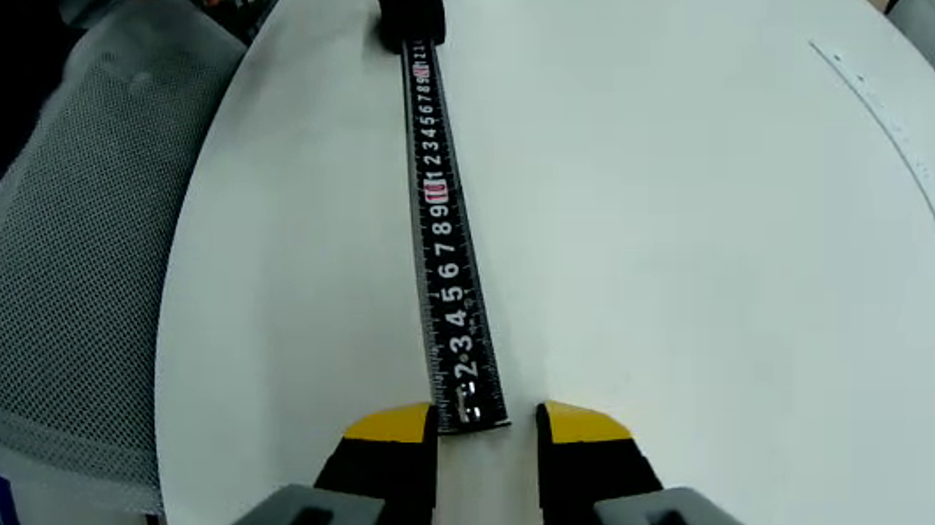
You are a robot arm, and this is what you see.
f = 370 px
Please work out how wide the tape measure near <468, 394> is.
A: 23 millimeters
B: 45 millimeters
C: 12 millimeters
A
